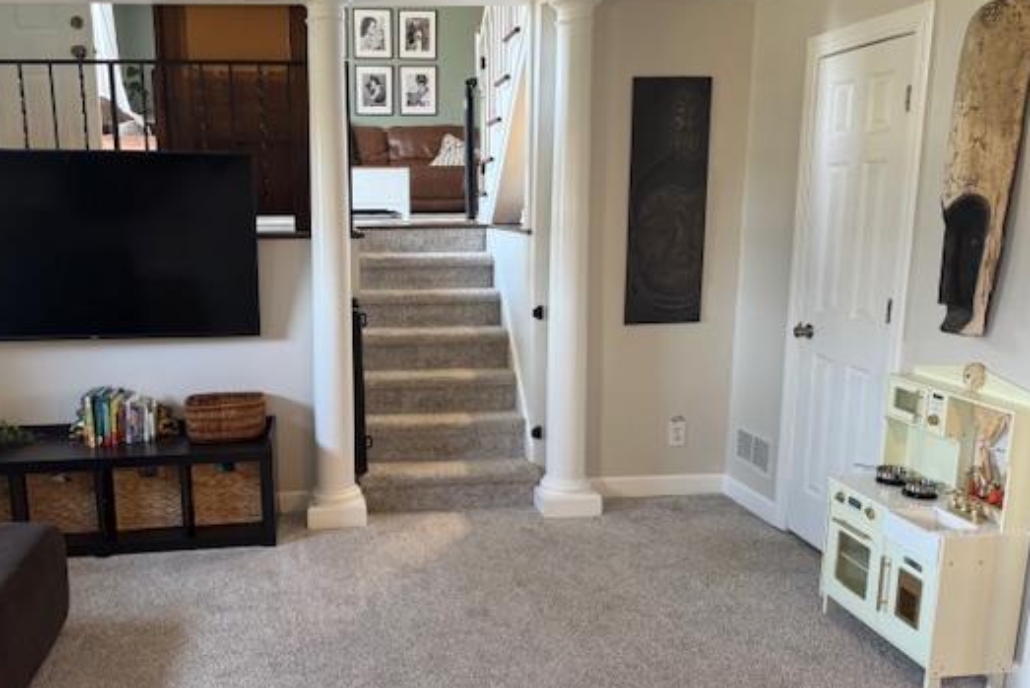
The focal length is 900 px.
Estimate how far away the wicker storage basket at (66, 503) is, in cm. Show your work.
Edge pixels: (27, 501), (97, 501)
Real size ~ 29.7 cm
Size in the image = 97 - 27 = 70 px
Distance from the camera = focal length * real size / size in the image = 900 * 29.7 / 70 = 381.9 cm
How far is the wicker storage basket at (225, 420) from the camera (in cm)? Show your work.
Edge pixels: (182, 419), (268, 415)
Real size ~ 37.4 cm
Size in the image = sqrt((268 - 182)**2 + (419 - 415)**2) = 86 px
Distance from the camera = focal length * real size / size in the image = 900 * 37.4 / 86 = 391.4 cm
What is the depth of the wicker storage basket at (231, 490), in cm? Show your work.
Edge pixels: (192, 494), (262, 494)
Real size ~ 30.4 cm
Size in the image = 262 - 192 = 70 px
Distance from the camera = focal length * real size / size in the image = 900 * 30.4 / 70 = 390.9 cm
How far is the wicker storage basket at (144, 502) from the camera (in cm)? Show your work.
Edge pixels: (114, 498), (182, 498)
Real size ~ 29.0 cm
Size in the image = 182 - 114 = 68 px
Distance from the camera = focal length * real size / size in the image = 900 * 29.0 / 68 = 383.8 cm
